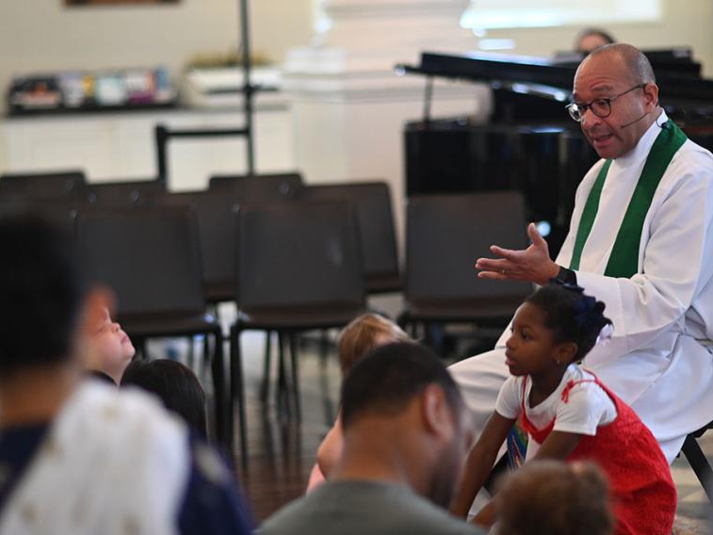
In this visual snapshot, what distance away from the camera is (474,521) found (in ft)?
17.0

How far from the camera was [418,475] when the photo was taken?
3153 mm

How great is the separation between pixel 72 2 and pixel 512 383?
16.3m

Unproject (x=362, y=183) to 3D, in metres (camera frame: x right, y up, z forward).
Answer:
(0.03, 0.38, 11.56)

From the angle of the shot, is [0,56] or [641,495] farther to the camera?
[0,56]

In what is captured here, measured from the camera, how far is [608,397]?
5.41 meters

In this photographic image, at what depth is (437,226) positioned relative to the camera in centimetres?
1024

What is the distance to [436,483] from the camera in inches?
126

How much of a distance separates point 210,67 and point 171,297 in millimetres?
11893

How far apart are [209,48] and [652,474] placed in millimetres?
16644

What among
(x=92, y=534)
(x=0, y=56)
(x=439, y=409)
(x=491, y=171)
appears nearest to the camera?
(x=92, y=534)

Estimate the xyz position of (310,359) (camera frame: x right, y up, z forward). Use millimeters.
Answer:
(-233, -463, 12951)

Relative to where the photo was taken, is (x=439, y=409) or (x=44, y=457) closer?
(x=44, y=457)

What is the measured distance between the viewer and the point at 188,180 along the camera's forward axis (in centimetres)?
2127

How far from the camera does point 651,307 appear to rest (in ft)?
20.1

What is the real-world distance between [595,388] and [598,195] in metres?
1.59

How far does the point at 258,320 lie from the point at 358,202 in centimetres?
184

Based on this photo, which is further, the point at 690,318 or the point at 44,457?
the point at 690,318

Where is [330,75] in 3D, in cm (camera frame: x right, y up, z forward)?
(-14, 104, 1398)

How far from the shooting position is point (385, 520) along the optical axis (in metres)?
2.88

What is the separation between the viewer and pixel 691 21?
75.3 feet

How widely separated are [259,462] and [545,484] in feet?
19.8

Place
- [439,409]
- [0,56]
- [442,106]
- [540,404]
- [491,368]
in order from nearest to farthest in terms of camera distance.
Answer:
1. [439,409]
2. [540,404]
3. [491,368]
4. [442,106]
5. [0,56]
